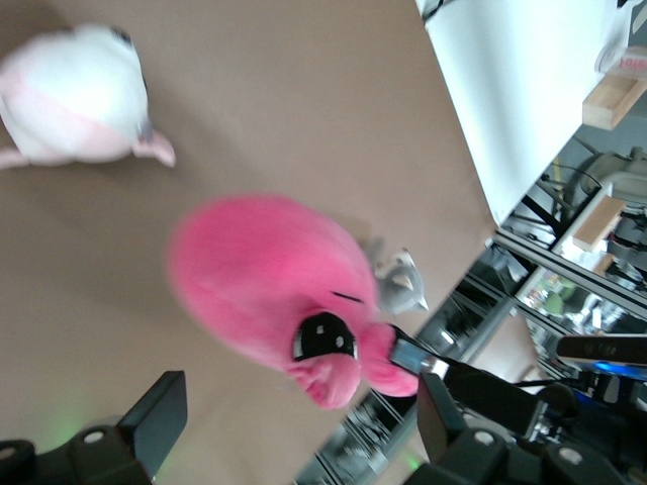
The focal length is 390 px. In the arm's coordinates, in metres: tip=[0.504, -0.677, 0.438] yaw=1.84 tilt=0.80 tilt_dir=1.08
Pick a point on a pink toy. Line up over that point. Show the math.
Pink toy: at (268, 278)
Going straight down, the gripper lands at: (92, 135)
Error right in the image ≈ 0.063 m
Error up in the image ≈ -0.063 m
Image right, in the arm's axes = (cos(yaw), sin(yaw)) = (cos(1.84), sin(1.84)) = (-0.266, 0.964)
Image up, in the arm's axes = (-sin(yaw), cos(yaw)) = (-0.964, -0.266)
Move = error right × image right + error up × image up = 0.063 × (-0.266, 0.964) + (-0.063) × (-0.964, -0.266) = (0.044, 0.077) m
Target = tip + move = (0.504, -0.677) + (0.044, 0.077) = (0.548, -0.600) m
Distance to move = √(0.044² + 0.077²) = 0.089 m
Lined up before the move (within 0.02 m)? 0.089 ≥ 0.02, so no
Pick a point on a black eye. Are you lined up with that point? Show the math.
Black eye: at (126, 40)
Going straight down, the gripper lands at: (92, 135)
Error right in the image ≈ 0.037 m
Error up in the image ≈ 0.106 m
Image right, in the arm's axes = (cos(yaw), sin(yaw)) = (cos(1.84), sin(1.84)) = (-0.266, 0.964)
Image up, in the arm's axes = (-sin(yaw), cos(yaw)) = (-0.964, -0.266)
Move = error right × image right + error up × image up = 0.037 × (-0.266, 0.964) + 0.106 × (-0.964, -0.266) = (-0.112, 0.007) m
Target = tip + move = (0.504, -0.677) + (-0.112, 0.007) = (0.392, -0.670) m
Distance to move = √((-0.112)² + 0.007²) = 0.112 m
Lined up (within 0.02 m)? 0.112 ≥ 0.02, so no
